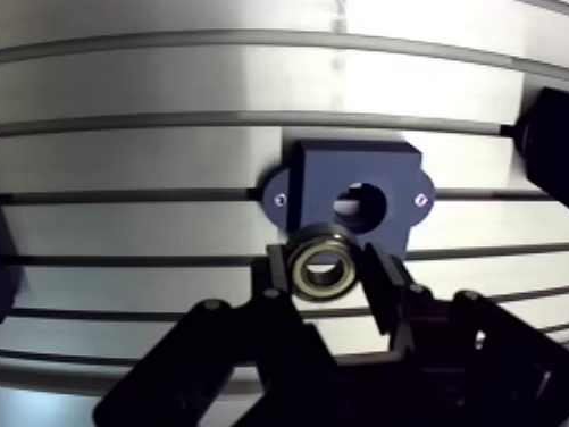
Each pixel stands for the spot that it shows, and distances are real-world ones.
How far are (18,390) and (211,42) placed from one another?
336 mm

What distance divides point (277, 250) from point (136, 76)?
0.478 ft

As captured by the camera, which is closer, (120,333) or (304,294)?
(304,294)

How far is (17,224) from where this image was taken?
26.8 centimetres

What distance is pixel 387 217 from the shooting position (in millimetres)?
271

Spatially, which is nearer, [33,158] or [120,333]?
[33,158]

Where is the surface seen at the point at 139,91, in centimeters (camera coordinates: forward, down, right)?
(24.3, -7.4, -8.6)

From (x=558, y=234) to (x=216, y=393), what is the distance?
33.7 cm

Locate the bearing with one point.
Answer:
(323, 266)

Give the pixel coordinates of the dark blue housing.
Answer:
(351, 199)

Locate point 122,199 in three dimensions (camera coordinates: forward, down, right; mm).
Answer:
(277, -10, -108)

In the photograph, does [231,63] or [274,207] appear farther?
[274,207]

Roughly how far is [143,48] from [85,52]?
3.6cm

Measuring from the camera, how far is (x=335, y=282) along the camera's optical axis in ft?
0.59

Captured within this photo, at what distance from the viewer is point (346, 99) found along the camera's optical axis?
26.2cm

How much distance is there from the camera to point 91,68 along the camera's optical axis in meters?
0.23

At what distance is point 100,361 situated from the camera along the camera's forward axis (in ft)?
1.09

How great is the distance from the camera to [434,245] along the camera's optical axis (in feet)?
1.04

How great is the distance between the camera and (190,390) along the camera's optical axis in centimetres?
10.4
